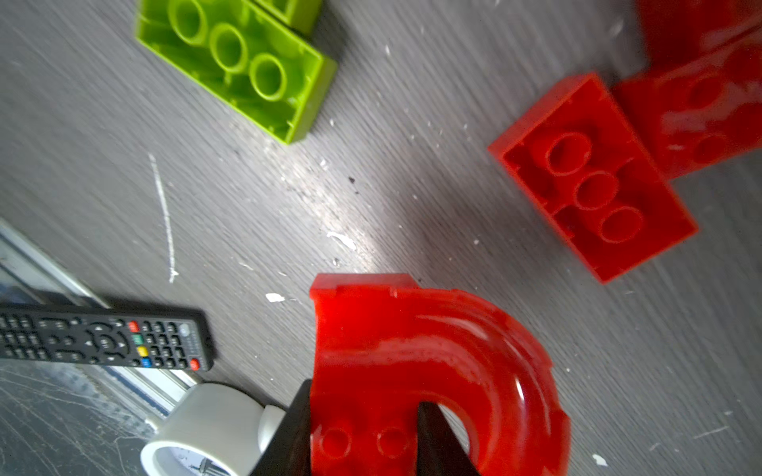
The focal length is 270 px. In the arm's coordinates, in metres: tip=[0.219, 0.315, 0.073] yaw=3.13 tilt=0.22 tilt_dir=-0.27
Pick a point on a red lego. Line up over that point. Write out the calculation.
Red lego: pixel (411, 344)
Going straight down, the gripper lands at: (363, 391)
Offset right in the picture ~ 0.015 m
Offset up in the picture ~ 0.026 m
Picture right, in the arm's axes = (cos(yaw), sin(yaw)) = (cos(3.13), sin(3.13)) = (-1.000, 0.012)
Picture up, in the arm's axes = (-sin(yaw), cos(yaw)) = (-0.012, -1.000)
Move = offset right * picture right + offset up * picture up = 0.015 * (-1.000, 0.012) + 0.026 * (-0.012, -1.000) = (-0.015, -0.026) m
Goal = tip + move = (0.219, 0.315) + (-0.015, -0.026) = (0.204, 0.289) m
Length of the move = sqrt((-0.015)**2 + (-0.026)**2) = 0.030 m
Lined up to begin with (within 0.02 m)? 0.030 >= 0.02, so no
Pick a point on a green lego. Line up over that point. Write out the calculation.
Green lego: pixel (223, 40)
Going straight down, the gripper lands at: (363, 391)
Offset right in the picture ~ -0.058 m
Offset up in the picture ~ 0.106 m
Picture right, in the arm's axes = (cos(yaw), sin(yaw)) = (cos(3.13), sin(3.13)) = (-1.000, 0.012)
Picture up, in the arm's axes = (-sin(yaw), cos(yaw)) = (-0.012, -1.000)
Move = offset right * picture right + offset up * picture up = -0.058 * (-1.000, 0.012) + 0.106 * (-0.012, -1.000) = (0.057, -0.107) m
Goal = tip + move = (0.219, 0.315) + (0.057, -0.107) = (0.276, 0.208) m
Length of the move = sqrt(0.057**2 + (-0.107)**2) = 0.121 m
Lined up to begin with (within 0.02 m)? 0.121 >= 0.02, so no
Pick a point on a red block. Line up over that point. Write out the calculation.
Red block: pixel (572, 152)
Going straight down, the gripper lands at: (363, 391)
Offset right in the picture ~ 0.063 m
Offset up in the picture ~ 0.073 m
Picture right, in the arm's axes = (cos(yaw), sin(yaw)) = (cos(3.13), sin(3.13)) = (-1.000, 0.012)
Picture up, in the arm's axes = (-sin(yaw), cos(yaw)) = (-0.012, -1.000)
Move = offset right * picture right + offset up * picture up = 0.063 * (-1.000, 0.012) + 0.073 * (-0.012, -1.000) = (-0.064, -0.072) m
Goal = tip + move = (0.219, 0.315) + (-0.064, -0.072) = (0.155, 0.243) m
Length of the move = sqrt((-0.064)**2 + (-0.072)**2) = 0.096 m
Lined up to begin with (within 0.02 m)? 0.096 >= 0.02, so no
